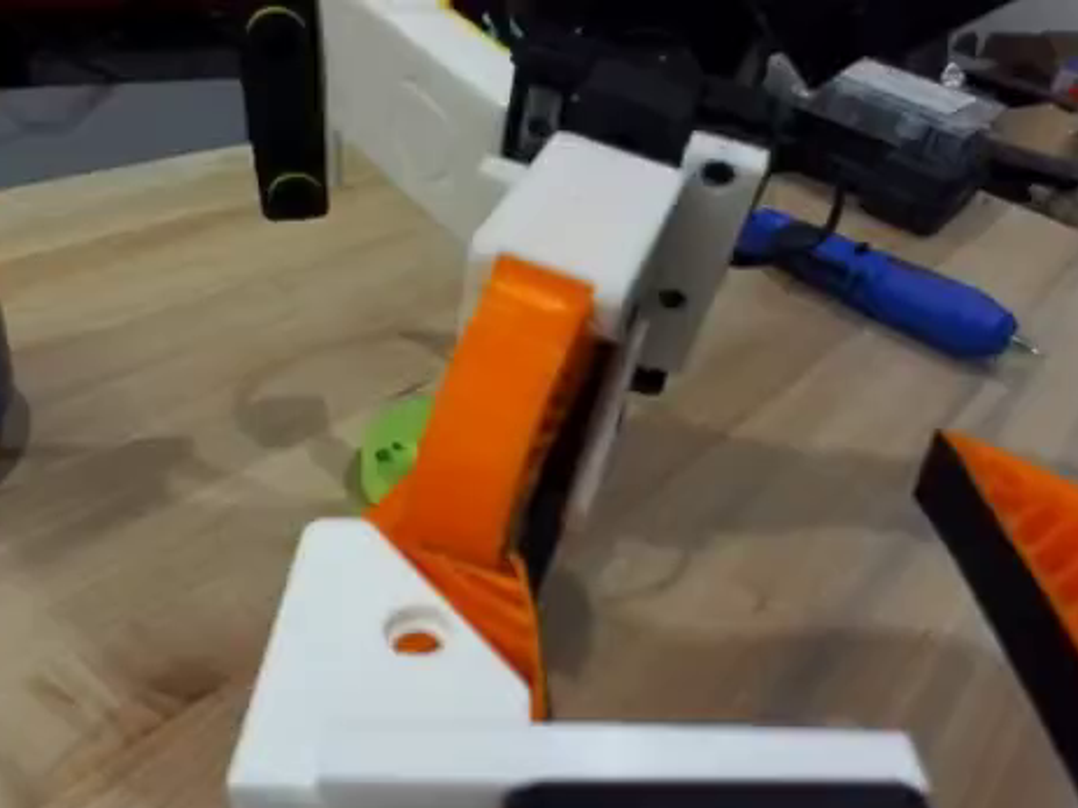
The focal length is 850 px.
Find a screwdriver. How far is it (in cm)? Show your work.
Pixel: (904, 294)
Edges: (877, 319), (902, 262)
Span in the image = √((902 − 877)² + (319 − 262)²) = 62 px
Physical span ≈ 4.3 cm
Distance = focal length × physical span / span in the image = 850 × 4.3 / 62 = 59.0 cm
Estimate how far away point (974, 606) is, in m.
0.405
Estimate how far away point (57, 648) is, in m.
0.306
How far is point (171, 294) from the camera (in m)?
0.496
